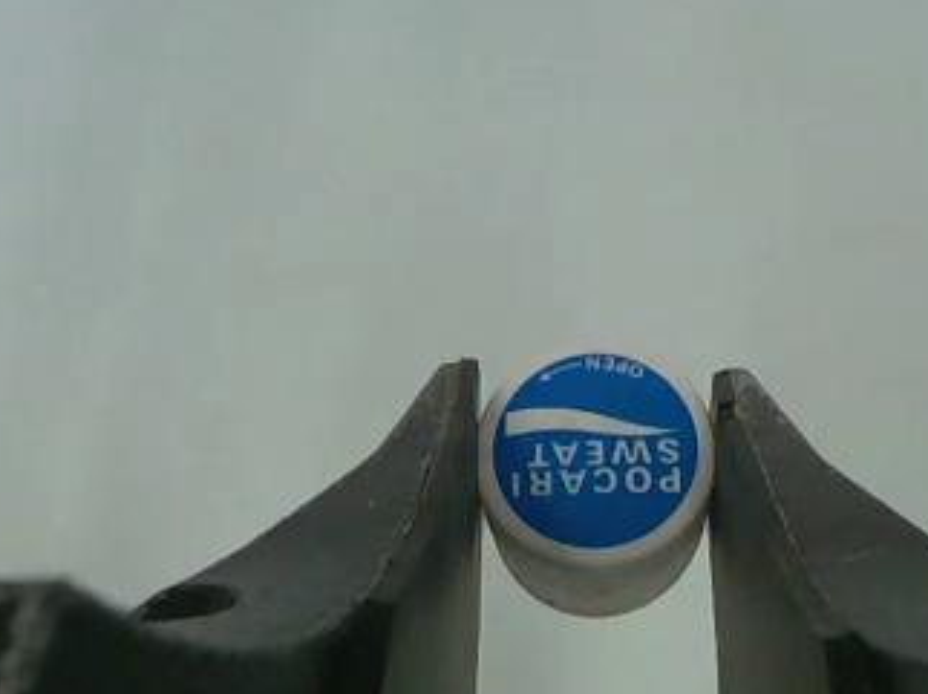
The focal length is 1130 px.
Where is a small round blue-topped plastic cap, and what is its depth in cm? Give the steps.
Position in the image: (595, 447)
Endpoints: (596, 349), (596, 614)
Size in pixels = 614 - 349 = 265 px
Physical size: about 3.1 cm
Distance from the camera = focal length * physical size / size in pixels = 1130 * 3.1 / 265 = 13.2 cm
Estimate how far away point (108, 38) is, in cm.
65.0
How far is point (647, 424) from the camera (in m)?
0.127
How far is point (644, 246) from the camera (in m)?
0.531
